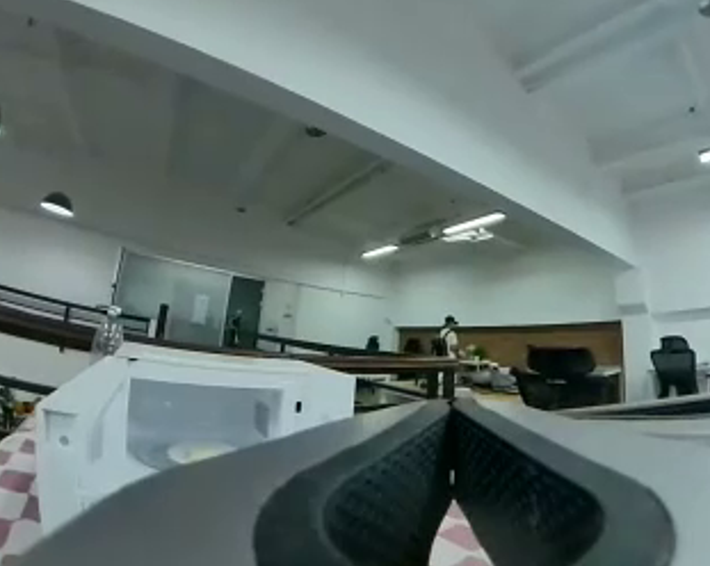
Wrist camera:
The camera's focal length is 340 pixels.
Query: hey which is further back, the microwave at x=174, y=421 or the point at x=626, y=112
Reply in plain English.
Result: the point at x=626, y=112
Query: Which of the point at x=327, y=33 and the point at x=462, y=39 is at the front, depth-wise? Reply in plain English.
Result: It's the point at x=327, y=33.
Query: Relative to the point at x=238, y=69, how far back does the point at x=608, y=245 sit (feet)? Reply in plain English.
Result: Something like 5.8 feet.
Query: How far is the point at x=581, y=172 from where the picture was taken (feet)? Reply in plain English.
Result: About 9.8 feet.
